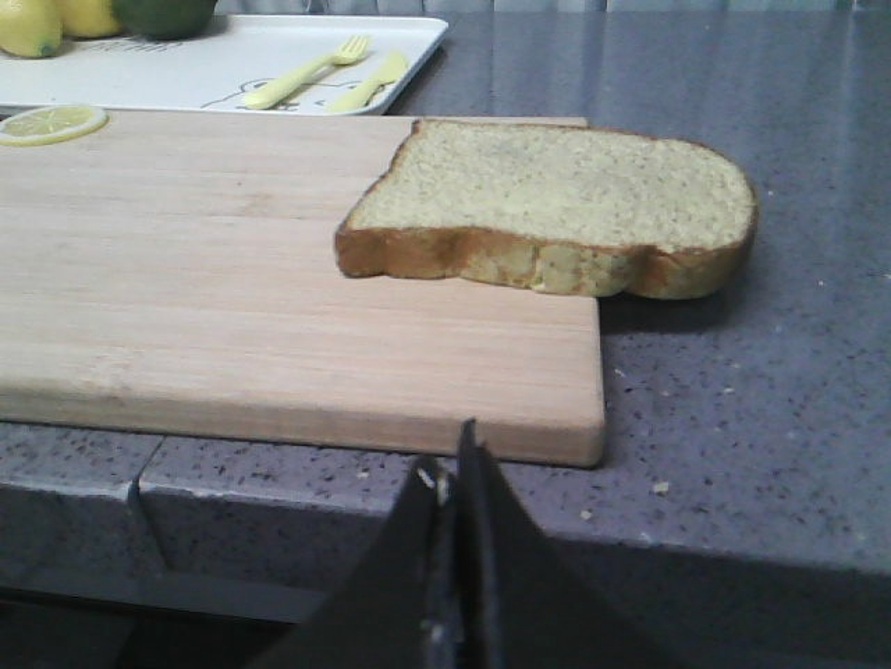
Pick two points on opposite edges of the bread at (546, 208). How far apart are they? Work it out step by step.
Real size ≈ 14.0 cm
Endpoints: (365, 193), (755, 226)
Size in the image = sqrt((755 - 365)^2 + (226 - 193)^2) = 391 px
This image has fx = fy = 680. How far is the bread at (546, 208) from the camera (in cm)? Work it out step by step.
Depth = focal length * real size / size in the image = 680 * 14.0 / 391 = 24.3 cm
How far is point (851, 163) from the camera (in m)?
0.355
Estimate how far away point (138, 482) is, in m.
0.189
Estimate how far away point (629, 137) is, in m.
0.302
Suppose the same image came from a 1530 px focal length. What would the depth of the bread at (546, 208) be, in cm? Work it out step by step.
Depth = focal length * real size / size in the image = 1530 * 14.0 / 391 = 54.8 cm
